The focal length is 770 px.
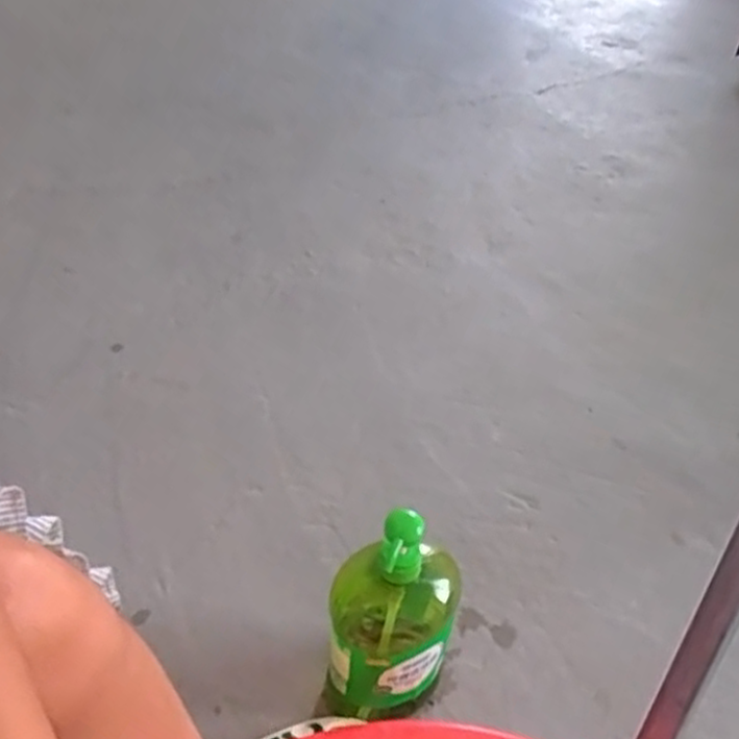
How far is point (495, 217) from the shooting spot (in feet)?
4.917

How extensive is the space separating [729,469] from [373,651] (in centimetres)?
59.7

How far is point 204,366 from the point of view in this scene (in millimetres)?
1127

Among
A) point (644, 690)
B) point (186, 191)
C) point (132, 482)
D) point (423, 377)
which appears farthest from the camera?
point (186, 191)

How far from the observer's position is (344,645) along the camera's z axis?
666 millimetres

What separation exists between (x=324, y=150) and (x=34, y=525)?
1.485 metres

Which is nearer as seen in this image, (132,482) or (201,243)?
(132,482)

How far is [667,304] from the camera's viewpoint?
1.326 m

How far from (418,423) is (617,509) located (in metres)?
0.279

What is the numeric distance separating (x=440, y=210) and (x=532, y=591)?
842 mm

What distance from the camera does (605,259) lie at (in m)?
1.378

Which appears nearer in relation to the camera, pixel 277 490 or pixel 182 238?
pixel 277 490

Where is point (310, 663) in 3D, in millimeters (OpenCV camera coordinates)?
(-61, 302, 789)

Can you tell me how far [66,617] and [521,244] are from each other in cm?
123.9

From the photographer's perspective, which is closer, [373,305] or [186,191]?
[373,305]

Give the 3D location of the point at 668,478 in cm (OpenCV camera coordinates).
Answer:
(39.4, 14.4, 101.0)

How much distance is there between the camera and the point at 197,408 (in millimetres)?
1067

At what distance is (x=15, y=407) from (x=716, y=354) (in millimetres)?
1063

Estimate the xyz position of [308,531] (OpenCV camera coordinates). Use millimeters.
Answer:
(-73, 193, 916)

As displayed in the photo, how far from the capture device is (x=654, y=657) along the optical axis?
817 millimetres

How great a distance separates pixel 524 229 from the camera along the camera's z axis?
1.481m

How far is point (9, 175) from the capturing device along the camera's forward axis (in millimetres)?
1558

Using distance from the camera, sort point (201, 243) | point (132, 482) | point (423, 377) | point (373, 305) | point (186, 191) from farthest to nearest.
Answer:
point (186, 191) > point (201, 243) > point (373, 305) > point (423, 377) > point (132, 482)
